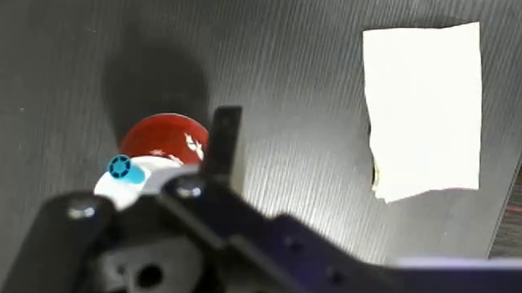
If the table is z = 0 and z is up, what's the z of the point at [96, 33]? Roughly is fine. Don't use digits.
zero centimetres

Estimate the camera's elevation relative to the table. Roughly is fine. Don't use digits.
fifty-two centimetres

